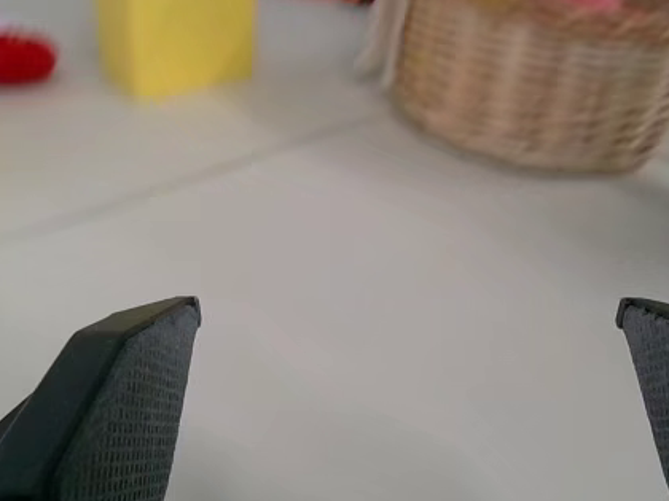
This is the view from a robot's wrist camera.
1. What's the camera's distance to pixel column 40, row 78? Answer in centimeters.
41.6 cm
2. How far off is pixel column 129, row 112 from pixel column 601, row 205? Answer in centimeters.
29.3 cm
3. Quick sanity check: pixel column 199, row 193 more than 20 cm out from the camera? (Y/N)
Y
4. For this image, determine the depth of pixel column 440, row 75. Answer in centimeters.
39.3 cm
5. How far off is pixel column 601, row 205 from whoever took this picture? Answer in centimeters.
36.7 cm
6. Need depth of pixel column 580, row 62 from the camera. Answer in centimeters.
35.1 cm
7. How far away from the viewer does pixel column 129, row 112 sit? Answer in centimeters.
40.1 cm
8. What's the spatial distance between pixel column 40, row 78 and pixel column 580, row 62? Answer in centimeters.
33.4 cm
